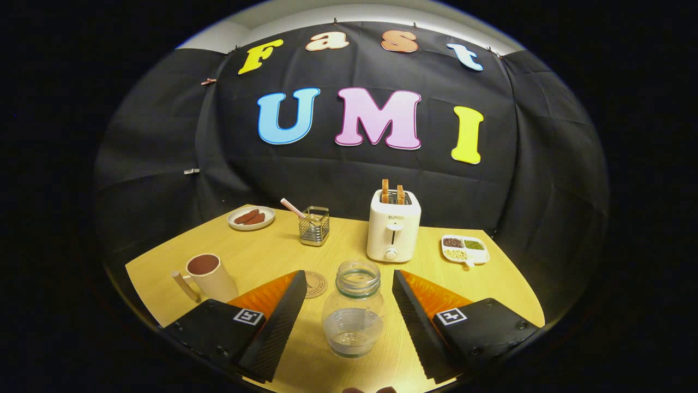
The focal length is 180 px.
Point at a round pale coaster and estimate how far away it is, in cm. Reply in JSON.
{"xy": [316, 280], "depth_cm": 35.5}
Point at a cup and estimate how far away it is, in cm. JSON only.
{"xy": [211, 274], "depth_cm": 20.2}
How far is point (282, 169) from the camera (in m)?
0.742
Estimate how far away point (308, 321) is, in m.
0.237
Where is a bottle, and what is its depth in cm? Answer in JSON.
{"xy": [352, 310], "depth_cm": 12.7}
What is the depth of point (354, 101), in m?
0.623
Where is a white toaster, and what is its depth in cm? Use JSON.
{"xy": [393, 219], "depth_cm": 38.8}
